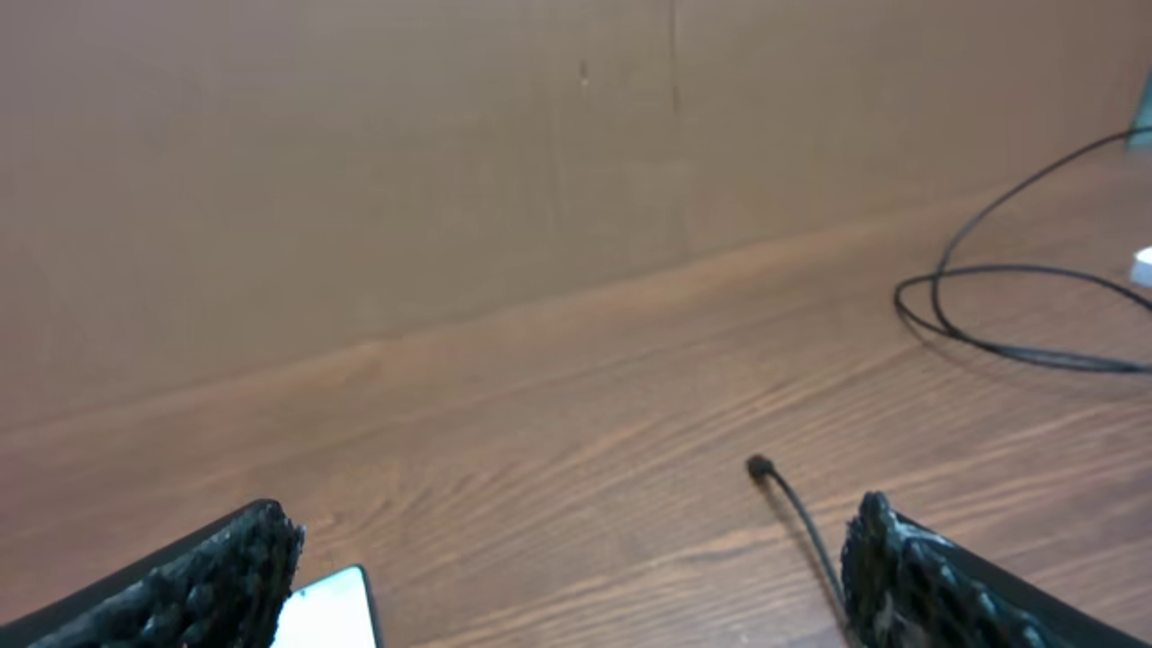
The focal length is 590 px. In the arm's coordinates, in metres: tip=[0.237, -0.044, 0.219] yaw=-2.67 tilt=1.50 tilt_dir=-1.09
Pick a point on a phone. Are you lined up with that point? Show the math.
Phone: at (326, 612)
Where the gripper would land, going straight down: below the image
Offset right in the image ≈ -0.175 m
Offset up in the image ≈ 0.145 m
Image right, in the arm's axes = (cos(yaw), sin(yaw)) = (cos(-2.67), sin(-2.67)) = (-0.891, -0.454)
Image up, in the arm's axes = (-sin(yaw), cos(yaw)) = (0.454, -0.891)
Move = offset right × image right + offset up × image up = -0.175 × (-0.891, -0.454) + 0.145 × (0.454, -0.891) = (0.222, -0.050) m
Goal = tip + move = (0.237, -0.044) + (0.222, -0.050) = (0.459, -0.094) m
Distance to move = √(0.222² + (-0.050)²) = 0.228 m
Lined up (within 0.02 m)? 0.228 ≥ 0.02, so no
